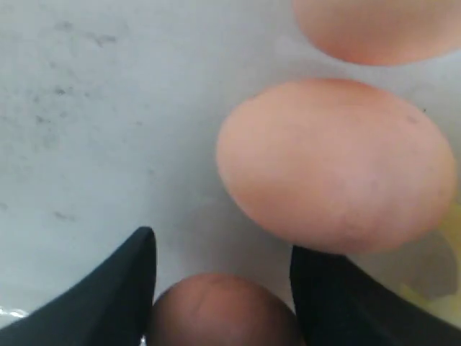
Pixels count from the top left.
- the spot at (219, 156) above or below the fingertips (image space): above
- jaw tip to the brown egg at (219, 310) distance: 29 mm
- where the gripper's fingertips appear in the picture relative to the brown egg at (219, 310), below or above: above
